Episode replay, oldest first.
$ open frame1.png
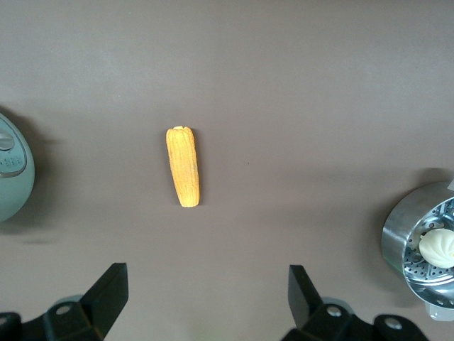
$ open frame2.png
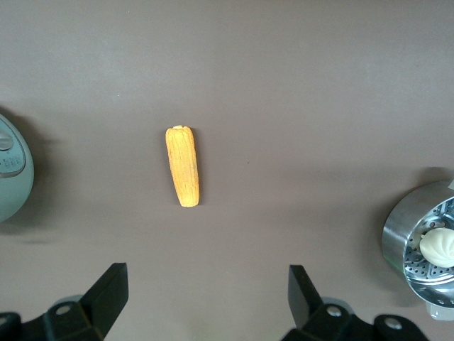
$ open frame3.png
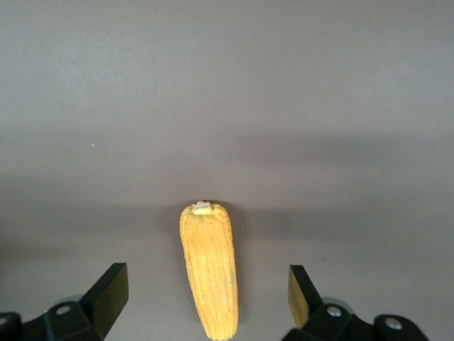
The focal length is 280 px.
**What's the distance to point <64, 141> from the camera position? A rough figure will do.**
0.28 metres

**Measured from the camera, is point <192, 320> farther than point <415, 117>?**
yes

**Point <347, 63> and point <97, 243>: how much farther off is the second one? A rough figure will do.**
0.05 metres

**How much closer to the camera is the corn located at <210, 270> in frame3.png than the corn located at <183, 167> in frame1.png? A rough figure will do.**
0.24 metres

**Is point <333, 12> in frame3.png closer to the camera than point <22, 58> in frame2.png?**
yes

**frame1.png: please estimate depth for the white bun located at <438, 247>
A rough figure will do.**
0.54 metres

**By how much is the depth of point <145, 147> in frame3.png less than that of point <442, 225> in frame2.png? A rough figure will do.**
0.29 metres

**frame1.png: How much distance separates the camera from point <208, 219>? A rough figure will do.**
0.57 metres

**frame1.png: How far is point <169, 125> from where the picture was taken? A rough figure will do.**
0.53 metres

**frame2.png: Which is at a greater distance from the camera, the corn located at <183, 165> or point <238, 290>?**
point <238, 290>

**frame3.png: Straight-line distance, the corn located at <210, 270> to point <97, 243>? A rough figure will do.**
0.14 metres

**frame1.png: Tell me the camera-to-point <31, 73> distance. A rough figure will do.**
0.51 metres

